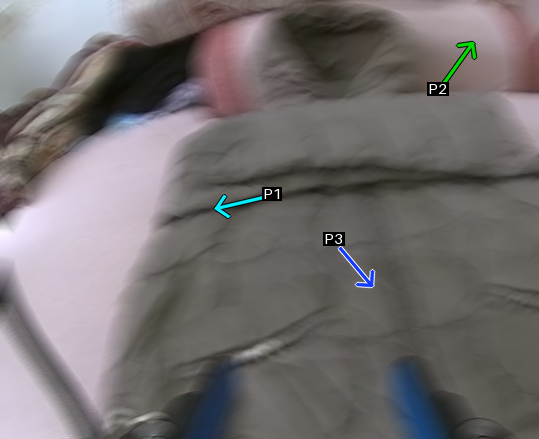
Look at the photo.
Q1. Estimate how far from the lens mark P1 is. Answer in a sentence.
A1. It's about 38.1 cm away.

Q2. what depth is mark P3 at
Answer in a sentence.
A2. Mark P3 sits about 25.0 cm away.

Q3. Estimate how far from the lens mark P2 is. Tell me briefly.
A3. Close to 56.0 cm.

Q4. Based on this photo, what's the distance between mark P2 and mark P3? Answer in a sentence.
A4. It comes to 66.0 cm.

